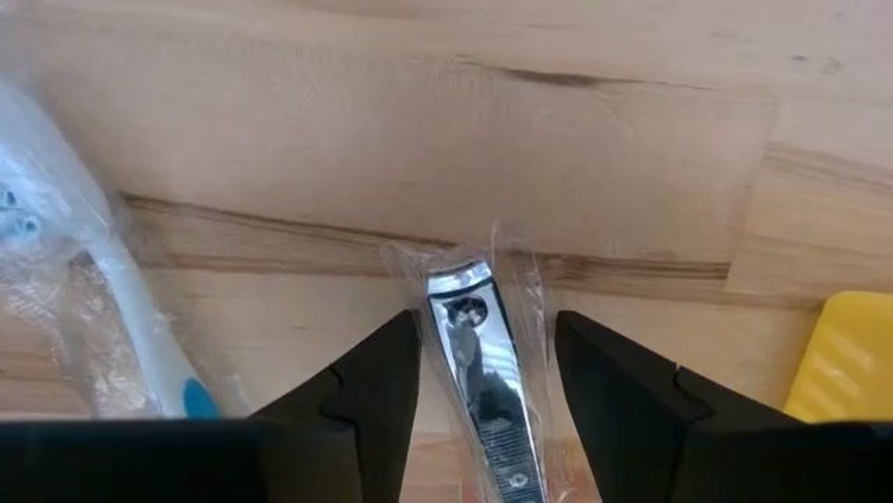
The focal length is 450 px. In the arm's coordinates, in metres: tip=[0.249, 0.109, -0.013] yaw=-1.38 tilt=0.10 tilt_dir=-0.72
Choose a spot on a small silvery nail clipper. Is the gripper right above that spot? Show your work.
Small silvery nail clipper: pixel (476, 337)
Going straight down, the gripper lands at: (492, 335)
Offset right in the image ≈ -0.005 m
Offset up in the image ≈ 0.002 m
Image right, in the arm's axes = (cos(yaw), sin(yaw)) = (cos(-1.38), sin(-1.38)) = (0.190, -0.982)
Image up, in the arm's axes = (-sin(yaw), cos(yaw)) = (0.982, 0.190)
Move = offset right · image right + offset up · image up = -0.005 · (0.190, -0.982) + 0.002 · (0.982, 0.190) = (0.001, 0.005) m
Goal = tip + move = (0.249, 0.109) + (0.001, 0.005) = (0.250, 0.114) m
Distance to move = √(0.001² + 0.005²) = 0.005 m
Lined up (within 0.02 m)? 0.005 < 0.02, so yes
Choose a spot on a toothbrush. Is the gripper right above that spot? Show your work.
Toothbrush: pixel (53, 196)
Going straight down, the gripper lands at: (492, 335)
Offset right in the image ≈ -0.087 m
Offset up in the image ≈ 0.037 m
Image right, in the arm's axes = (cos(yaw), sin(yaw)) = (cos(-1.38), sin(-1.38)) = (0.190, -0.982)
Image up, in the arm's axes = (-sin(yaw), cos(yaw)) = (0.982, 0.190)
Move = offset right · image right + offset up · image up = -0.087 · (0.190, -0.982) + 0.037 · (0.982, 0.190) = (0.020, 0.092) m
Goal = tip + move = (0.249, 0.109) + (0.020, 0.092) = (0.269, 0.201) m
Distance to move = √(0.020² + 0.092²) = 0.094 m
Lined up (within 0.02 m)? 0.094 ≥ 0.02, so no
